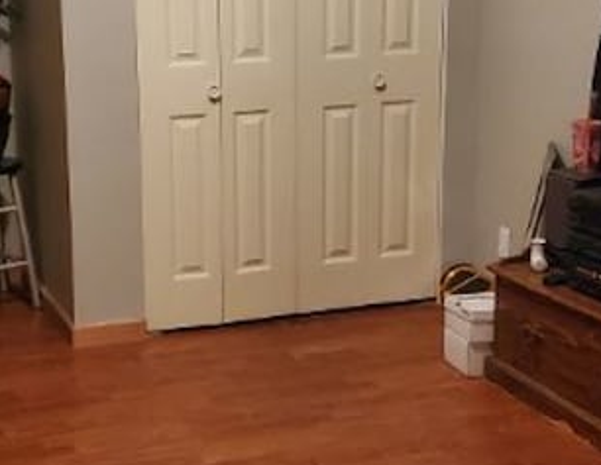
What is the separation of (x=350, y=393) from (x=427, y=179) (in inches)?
44.2

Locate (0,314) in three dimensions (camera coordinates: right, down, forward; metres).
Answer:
(-1.14, 0.31, 4.65)

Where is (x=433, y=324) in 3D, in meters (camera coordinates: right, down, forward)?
(0.48, 0.34, 4.58)

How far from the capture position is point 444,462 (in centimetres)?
343

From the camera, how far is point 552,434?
3.62 metres

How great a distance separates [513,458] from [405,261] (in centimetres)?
141

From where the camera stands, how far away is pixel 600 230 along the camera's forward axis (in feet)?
11.6

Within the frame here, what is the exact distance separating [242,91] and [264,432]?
1.31 meters

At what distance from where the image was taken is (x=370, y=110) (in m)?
4.55

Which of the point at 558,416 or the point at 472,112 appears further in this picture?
the point at 472,112

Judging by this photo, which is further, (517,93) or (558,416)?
(517,93)

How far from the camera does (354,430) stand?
3.62m

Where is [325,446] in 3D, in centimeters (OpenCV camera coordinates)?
(7, 60, 351)

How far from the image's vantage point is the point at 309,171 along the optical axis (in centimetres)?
452

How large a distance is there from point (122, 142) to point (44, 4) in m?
0.57

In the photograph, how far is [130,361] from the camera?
417 cm

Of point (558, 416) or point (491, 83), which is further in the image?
point (491, 83)

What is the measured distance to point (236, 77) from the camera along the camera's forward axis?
14.2 feet

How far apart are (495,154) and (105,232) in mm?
1478

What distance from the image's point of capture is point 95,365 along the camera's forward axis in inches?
162

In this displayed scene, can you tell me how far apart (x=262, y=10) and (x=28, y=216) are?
135 cm
